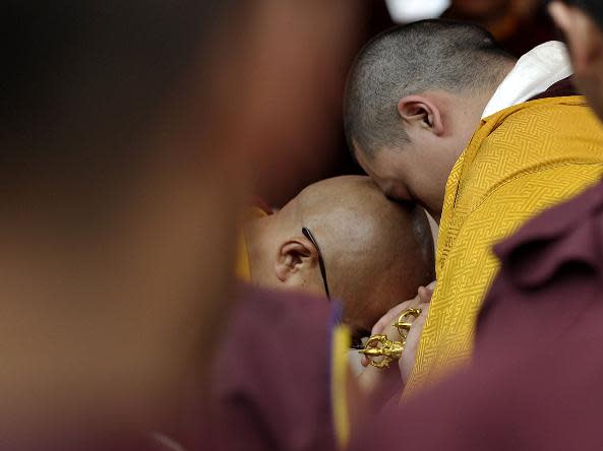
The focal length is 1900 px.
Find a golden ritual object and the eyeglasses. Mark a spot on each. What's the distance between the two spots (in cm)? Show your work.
Golden ritual object: pixel (387, 345), depth ≈ 208.7 cm
Eyeglasses: pixel (327, 294), depth ≈ 224.6 cm
Offset in the image plane ≈ 8.8 cm
Depth offset = 224.6 - 208.7 = 15.9 cm
Straight-line distance = √(offset in the image plane² + depth offset²) = √(8.8² + 15.9²) = 18.2 cm
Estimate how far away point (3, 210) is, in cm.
108.1
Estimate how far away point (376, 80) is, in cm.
227.0
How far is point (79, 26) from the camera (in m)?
1.09
